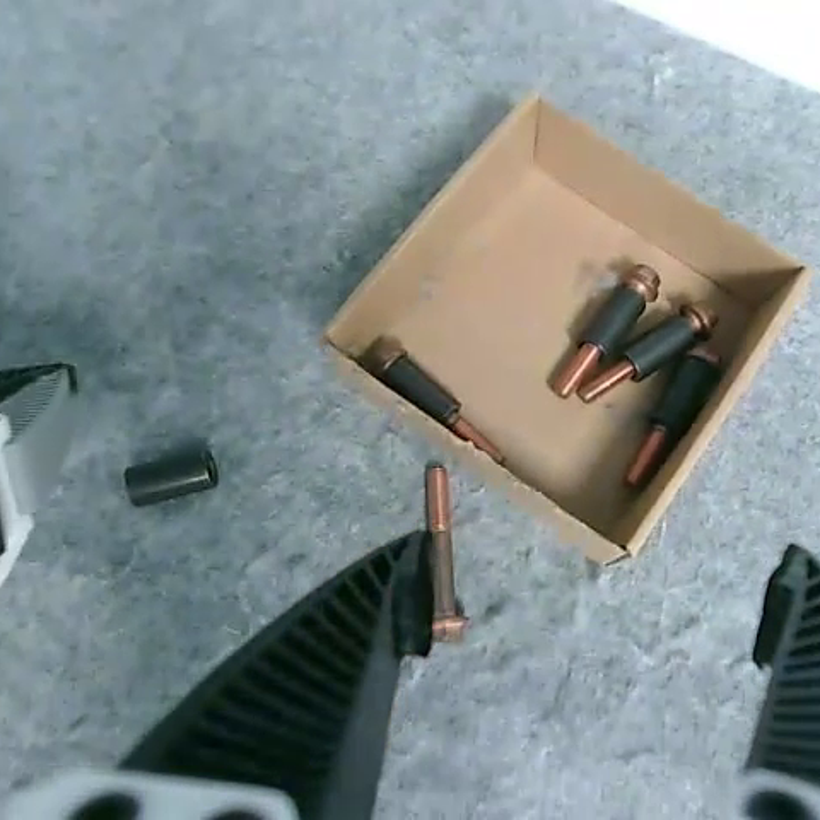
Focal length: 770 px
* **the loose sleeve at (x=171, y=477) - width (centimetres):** 1.9
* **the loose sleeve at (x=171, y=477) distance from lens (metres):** 0.333
